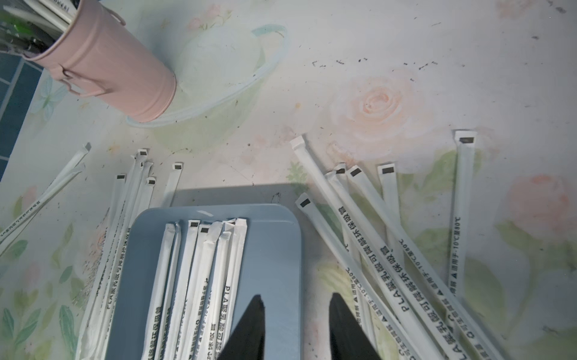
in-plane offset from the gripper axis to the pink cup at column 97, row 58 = left: 0.22 meters, up: 0.11 meters
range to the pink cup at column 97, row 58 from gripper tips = 0.31 meters
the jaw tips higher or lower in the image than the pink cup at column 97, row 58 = lower
